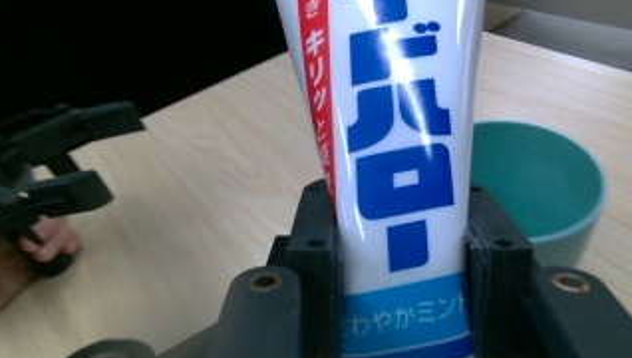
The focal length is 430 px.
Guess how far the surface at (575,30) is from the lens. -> 145 centimeters
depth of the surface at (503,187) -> 24 centimeters
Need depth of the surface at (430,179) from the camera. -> 8 centimeters
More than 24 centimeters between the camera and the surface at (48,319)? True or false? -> true
